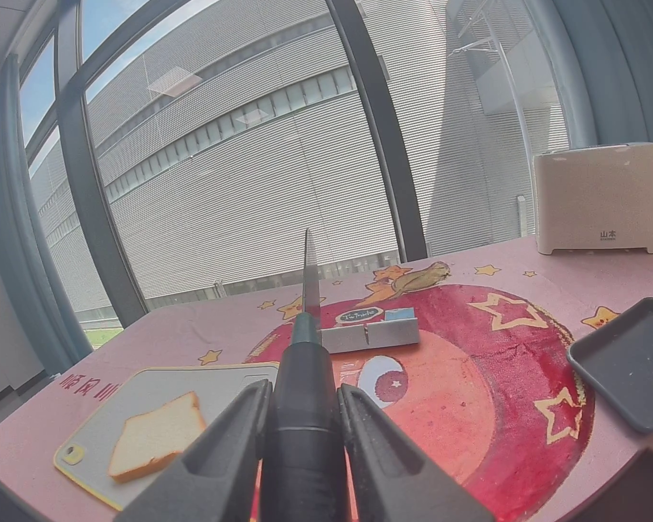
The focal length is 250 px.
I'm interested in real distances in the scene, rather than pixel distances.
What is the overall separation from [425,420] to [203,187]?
107.7 cm

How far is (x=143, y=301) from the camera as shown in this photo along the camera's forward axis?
121.2 cm

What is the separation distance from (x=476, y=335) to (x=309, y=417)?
0.234 metres

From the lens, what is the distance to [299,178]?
88.8cm

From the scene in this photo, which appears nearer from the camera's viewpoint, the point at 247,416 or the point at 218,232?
the point at 247,416

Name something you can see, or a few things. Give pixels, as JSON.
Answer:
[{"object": "dark rectangular tray", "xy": [643, 359]}]

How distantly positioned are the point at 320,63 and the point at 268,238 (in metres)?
0.695

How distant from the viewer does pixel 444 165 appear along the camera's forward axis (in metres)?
0.758

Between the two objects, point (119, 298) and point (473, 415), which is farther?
point (119, 298)

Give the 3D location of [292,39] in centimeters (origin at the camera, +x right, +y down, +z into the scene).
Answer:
(-10.8, -80.3, 70.8)

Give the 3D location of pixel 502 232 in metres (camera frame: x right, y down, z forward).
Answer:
(0.636, -0.102, 0.795)

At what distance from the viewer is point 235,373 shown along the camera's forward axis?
10.51 inches

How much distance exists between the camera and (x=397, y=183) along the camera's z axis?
0.696 metres

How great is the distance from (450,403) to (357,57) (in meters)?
0.820

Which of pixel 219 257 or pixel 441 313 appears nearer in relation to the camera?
pixel 441 313

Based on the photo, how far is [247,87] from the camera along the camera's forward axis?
0.788 metres

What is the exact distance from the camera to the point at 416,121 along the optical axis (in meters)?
0.721

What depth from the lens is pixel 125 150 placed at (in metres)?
0.941
